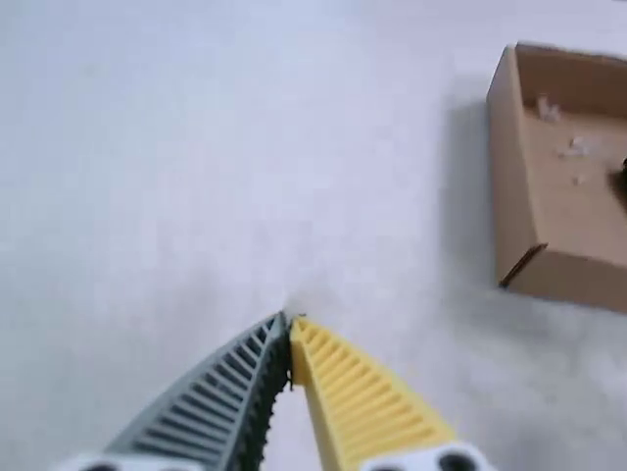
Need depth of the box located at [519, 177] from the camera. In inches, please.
9.8 in.
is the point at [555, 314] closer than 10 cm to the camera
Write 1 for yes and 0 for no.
0
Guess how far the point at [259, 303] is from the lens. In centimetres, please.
25.1 cm.
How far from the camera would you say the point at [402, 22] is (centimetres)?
43.2 cm.
